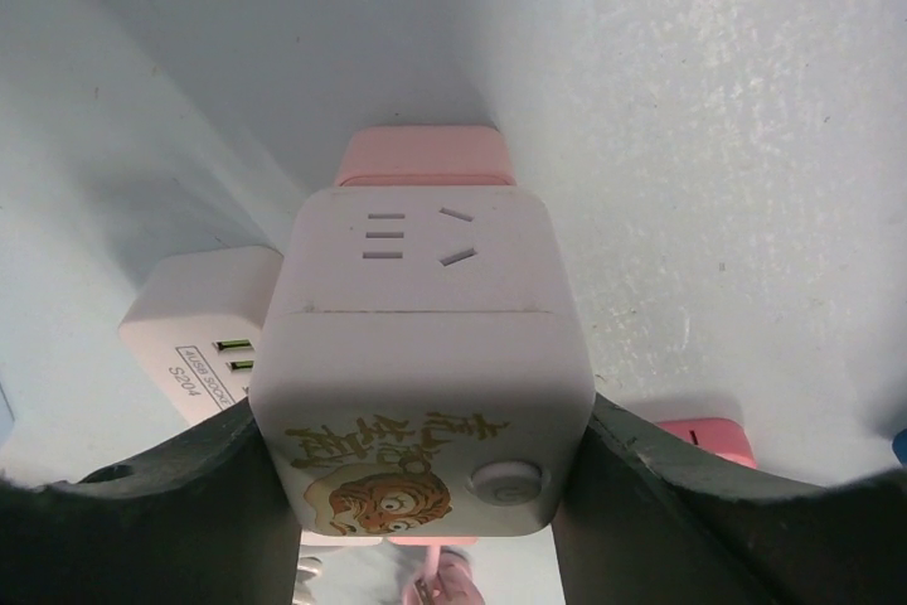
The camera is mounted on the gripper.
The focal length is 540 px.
the small white cube adapter seen at (421, 400) est. width	5 cm.
the small white cube adapter seen at (421, 400) camera depth	9 cm.
